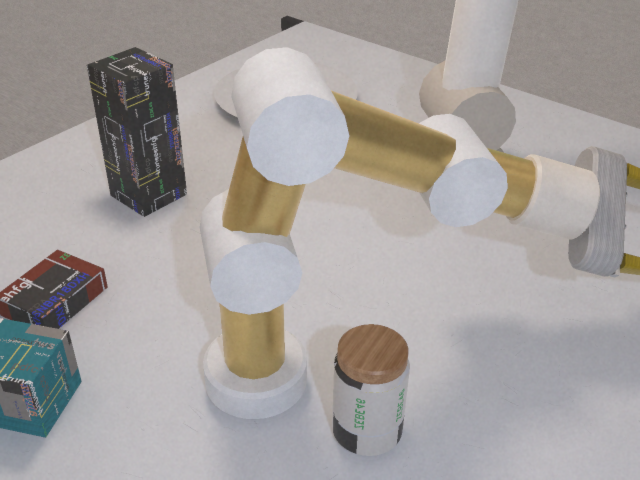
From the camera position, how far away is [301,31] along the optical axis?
1.441m

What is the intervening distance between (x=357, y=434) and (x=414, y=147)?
248mm

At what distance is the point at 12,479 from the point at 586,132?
89.6 centimetres

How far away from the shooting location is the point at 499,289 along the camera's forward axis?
867 millimetres

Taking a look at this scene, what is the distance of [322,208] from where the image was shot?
0.988 metres

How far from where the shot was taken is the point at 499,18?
0.893m

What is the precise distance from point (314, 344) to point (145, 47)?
3136 mm

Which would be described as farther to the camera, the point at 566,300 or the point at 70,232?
the point at 70,232

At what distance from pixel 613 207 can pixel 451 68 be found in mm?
300

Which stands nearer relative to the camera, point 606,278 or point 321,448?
point 321,448

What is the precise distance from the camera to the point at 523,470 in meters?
0.677

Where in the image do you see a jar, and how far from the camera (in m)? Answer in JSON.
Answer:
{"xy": [370, 389], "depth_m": 0.630}

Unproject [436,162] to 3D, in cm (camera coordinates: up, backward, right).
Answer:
(6.6, -66.6, 10.0)

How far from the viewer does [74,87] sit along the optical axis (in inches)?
130.46

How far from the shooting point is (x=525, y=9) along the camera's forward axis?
409.2 centimetres

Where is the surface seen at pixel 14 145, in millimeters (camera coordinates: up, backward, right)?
(356, -2926, -1150)

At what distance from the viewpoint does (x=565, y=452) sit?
69.2 cm

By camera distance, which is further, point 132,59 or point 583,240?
point 132,59
